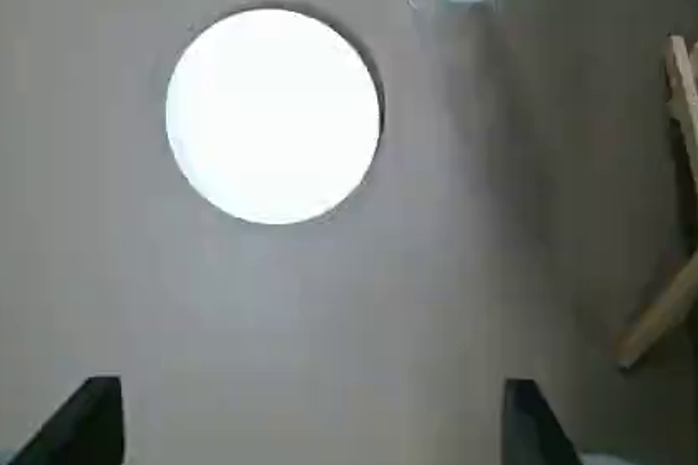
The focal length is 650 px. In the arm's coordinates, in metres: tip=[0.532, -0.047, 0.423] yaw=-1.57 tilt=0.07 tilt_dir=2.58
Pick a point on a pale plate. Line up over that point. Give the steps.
Pale plate: at (273, 117)
Where the gripper would land: (366, 150)
Offset right in the picture ≈ -0.082 m
Offset up in the picture ≈ 0.029 m
Picture right, in the arm's axes = (cos(yaw), sin(yaw)) = (cos(-1.57), sin(-1.57)) = (0.001, -1.000)
Picture up, in the arm's axes = (-sin(yaw), cos(yaw)) = (1.000, 0.001)
Move = offset right × picture right + offset up × picture up = -0.082 × (0.001, -1.000) + 0.029 × (1.000, 0.001) = (0.029, 0.082) m
Goal = tip + move = (0.532, -0.047) + (0.029, 0.082) = (0.561, 0.035) m
Length of the move = √(0.029² + 0.082²) = 0.087 m
Lined up before moving (within 0.02 m)? 0.087 ≥ 0.02, so no
